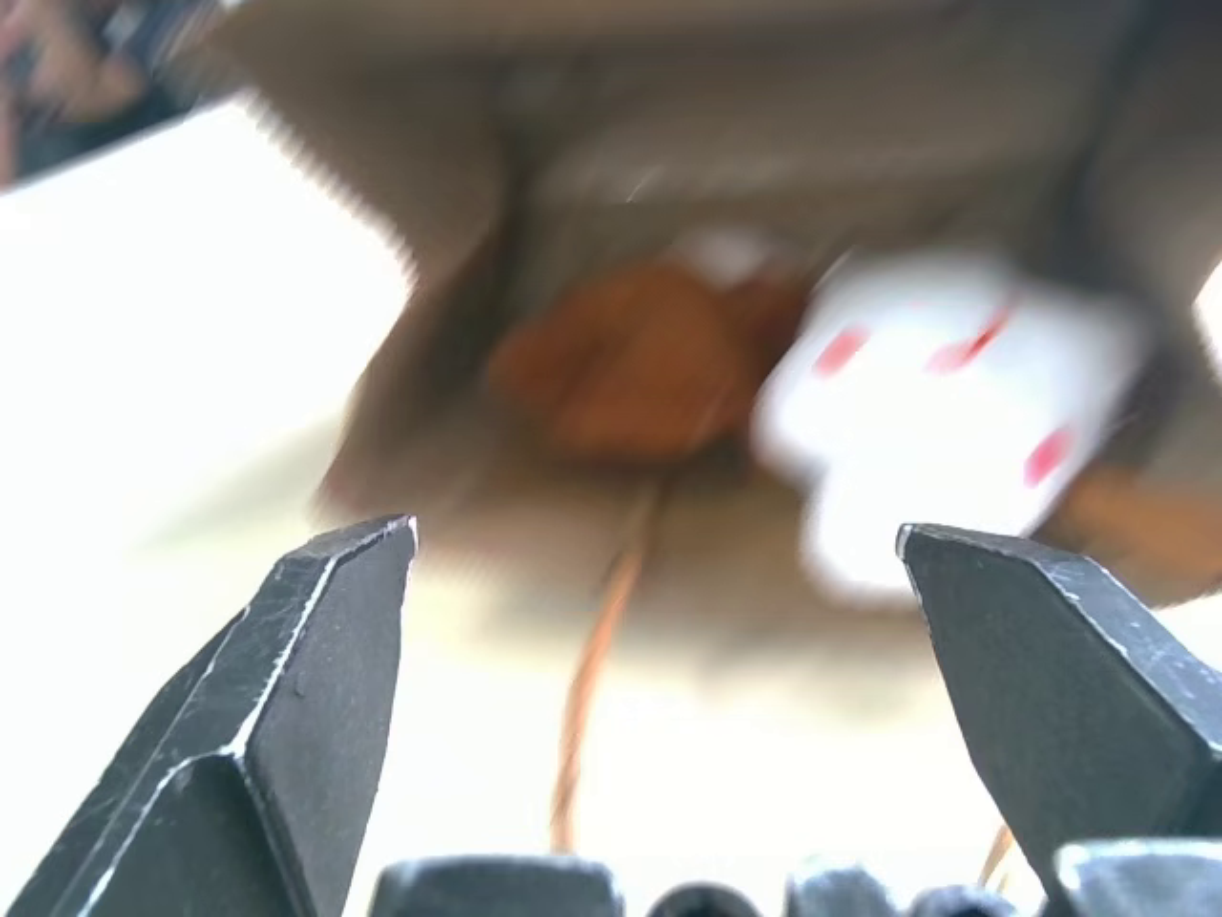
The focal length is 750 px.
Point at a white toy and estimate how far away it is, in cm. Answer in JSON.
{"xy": [948, 386], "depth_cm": 15.8}
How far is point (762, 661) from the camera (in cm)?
15.1
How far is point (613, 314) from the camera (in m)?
0.19
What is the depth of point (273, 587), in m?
0.07
